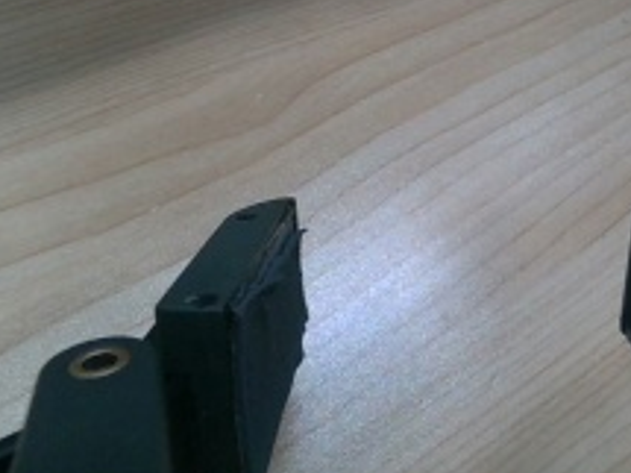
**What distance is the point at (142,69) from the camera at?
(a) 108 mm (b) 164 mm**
(b)

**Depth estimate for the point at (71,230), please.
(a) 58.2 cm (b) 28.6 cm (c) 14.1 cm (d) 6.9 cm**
(c)

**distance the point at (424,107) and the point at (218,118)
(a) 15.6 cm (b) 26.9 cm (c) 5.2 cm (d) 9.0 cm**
(c)

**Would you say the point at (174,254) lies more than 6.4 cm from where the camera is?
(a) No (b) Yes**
(b)

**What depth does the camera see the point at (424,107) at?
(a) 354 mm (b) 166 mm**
(b)

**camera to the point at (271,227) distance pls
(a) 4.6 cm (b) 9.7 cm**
(b)

